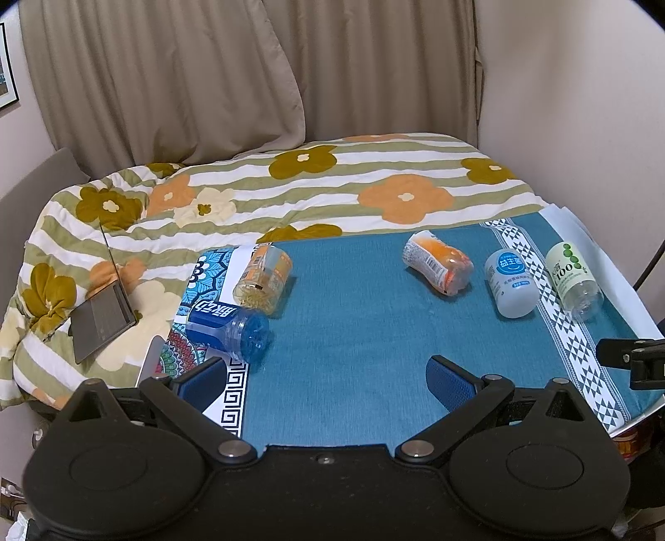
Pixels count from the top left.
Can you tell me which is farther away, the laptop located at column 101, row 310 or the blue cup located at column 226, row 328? the laptop
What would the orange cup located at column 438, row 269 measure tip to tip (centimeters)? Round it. 10 centimetres
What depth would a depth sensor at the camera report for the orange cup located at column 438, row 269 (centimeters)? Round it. 37 centimetres
